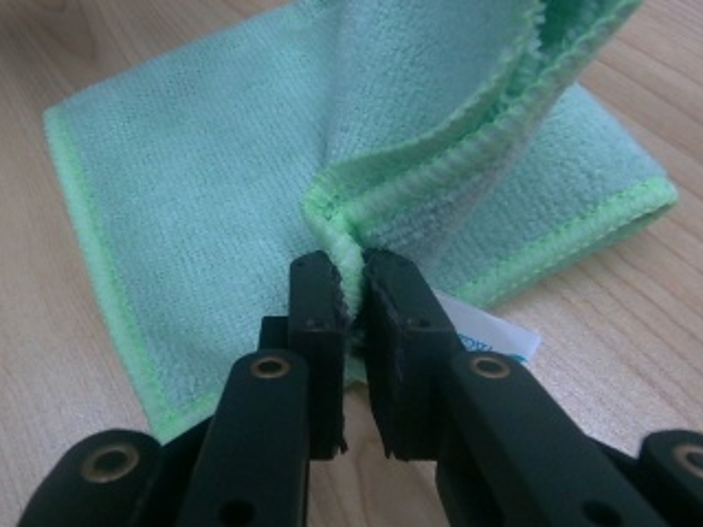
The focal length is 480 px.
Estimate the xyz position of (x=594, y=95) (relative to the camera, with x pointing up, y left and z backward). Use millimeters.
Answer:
(49, -70, -144)

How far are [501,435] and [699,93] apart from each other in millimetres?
133

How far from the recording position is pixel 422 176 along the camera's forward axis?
0.308 feet

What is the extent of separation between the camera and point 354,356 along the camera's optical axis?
0.308 ft

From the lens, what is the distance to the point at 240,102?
0.15 meters

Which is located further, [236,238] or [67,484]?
[236,238]

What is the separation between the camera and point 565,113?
0.365 ft

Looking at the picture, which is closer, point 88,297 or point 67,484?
point 67,484

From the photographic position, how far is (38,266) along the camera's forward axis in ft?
0.45

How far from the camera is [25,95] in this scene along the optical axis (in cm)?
17.0

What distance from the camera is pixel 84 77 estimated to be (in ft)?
0.56

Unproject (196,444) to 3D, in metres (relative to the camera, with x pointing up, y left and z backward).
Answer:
(-0.025, 0.021, -0.064)

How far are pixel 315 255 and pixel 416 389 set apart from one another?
35 mm

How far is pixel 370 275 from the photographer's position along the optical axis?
0.299ft

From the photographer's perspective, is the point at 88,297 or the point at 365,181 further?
the point at 88,297

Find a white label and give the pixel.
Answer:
(493, 332)

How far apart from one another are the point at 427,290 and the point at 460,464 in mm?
28

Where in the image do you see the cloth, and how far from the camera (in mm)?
[192, 187], 129 mm

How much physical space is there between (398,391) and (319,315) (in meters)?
0.02
